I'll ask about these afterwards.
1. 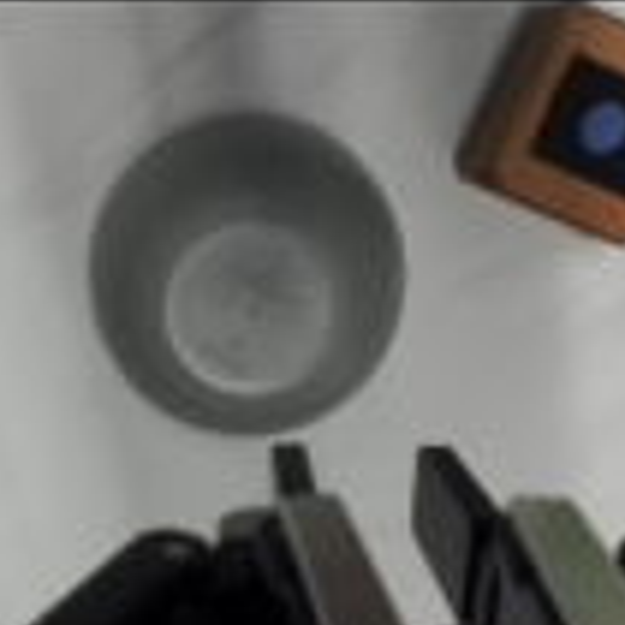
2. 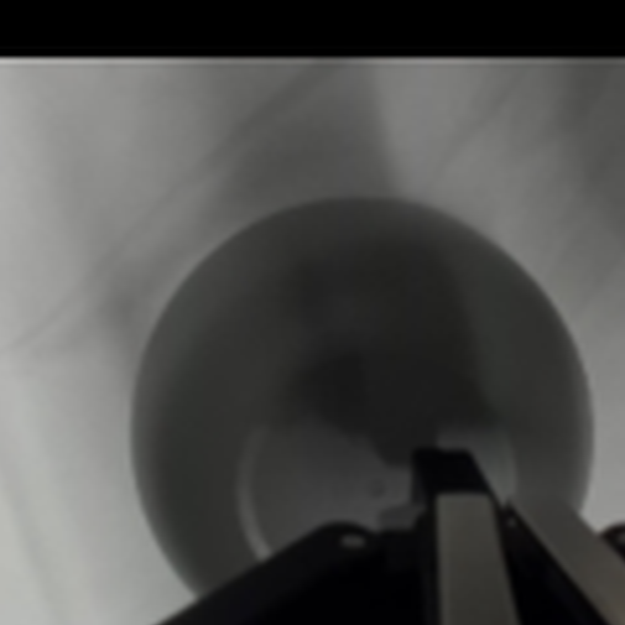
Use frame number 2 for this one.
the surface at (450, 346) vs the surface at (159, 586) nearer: The surface at (450, 346)
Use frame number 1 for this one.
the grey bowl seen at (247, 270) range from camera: 33.8 cm
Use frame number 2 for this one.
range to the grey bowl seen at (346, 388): 18.1 cm
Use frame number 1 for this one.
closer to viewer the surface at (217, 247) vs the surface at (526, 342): The surface at (217, 247)
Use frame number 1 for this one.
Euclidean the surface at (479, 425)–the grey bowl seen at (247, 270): 19.5 cm
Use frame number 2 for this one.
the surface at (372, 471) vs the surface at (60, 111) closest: The surface at (372, 471)
